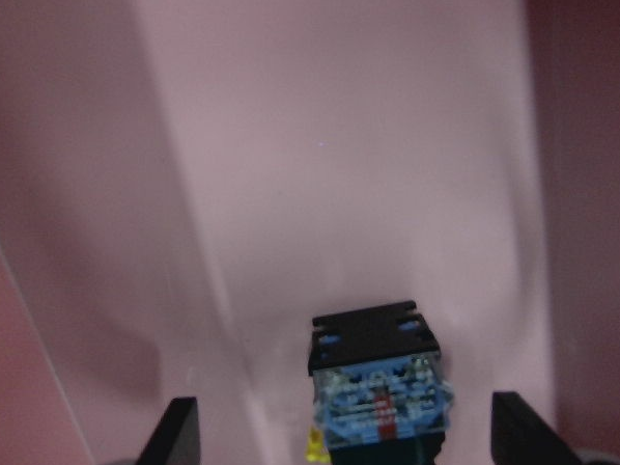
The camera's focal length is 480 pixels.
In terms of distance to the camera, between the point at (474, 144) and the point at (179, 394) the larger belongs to the point at (179, 394).
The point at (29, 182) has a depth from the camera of 5.3 inches.
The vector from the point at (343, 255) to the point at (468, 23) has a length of 2.8 inches.
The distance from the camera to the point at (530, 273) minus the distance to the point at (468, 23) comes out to 0.8 inches.
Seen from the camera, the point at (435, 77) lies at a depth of 5.1 inches.
